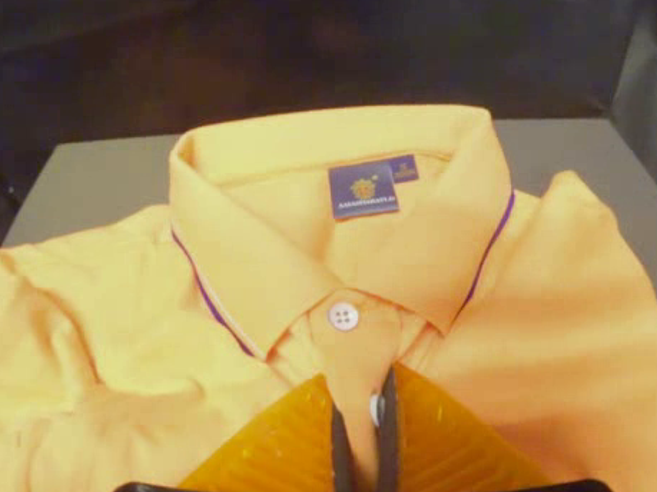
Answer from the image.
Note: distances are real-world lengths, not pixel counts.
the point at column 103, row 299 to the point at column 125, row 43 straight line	49.3 centimeters
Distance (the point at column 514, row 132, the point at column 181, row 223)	18.5 centimeters
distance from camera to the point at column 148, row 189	23.5 centimeters
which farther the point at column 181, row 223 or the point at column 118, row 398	the point at column 181, row 223
